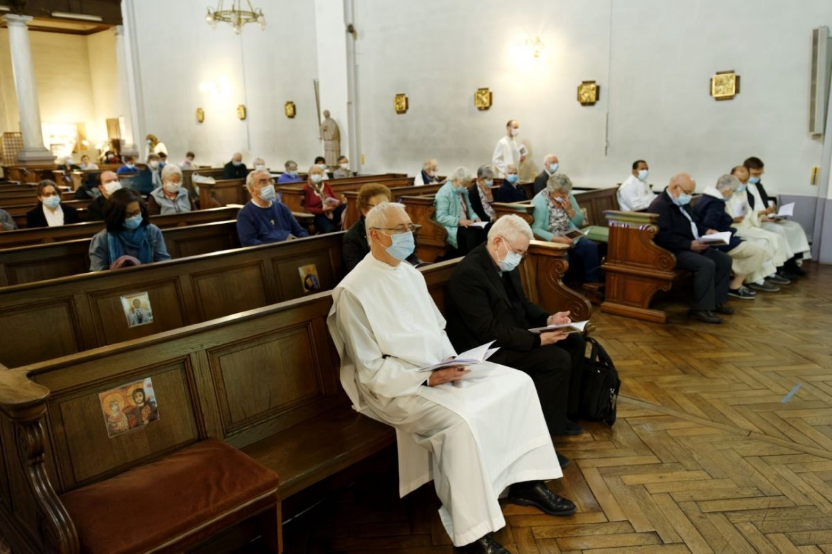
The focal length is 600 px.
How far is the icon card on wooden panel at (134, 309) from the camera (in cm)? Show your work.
Endpoints: (133, 293), (141, 325)
Physical span ≈ 18.3 cm
Apparent span = √((141 − 133)² + (325 − 293)²) = 33 px
Depth = focal length × physical span ÷ apparent span = 600 × 18.3 ÷ 33 = 332.7 cm
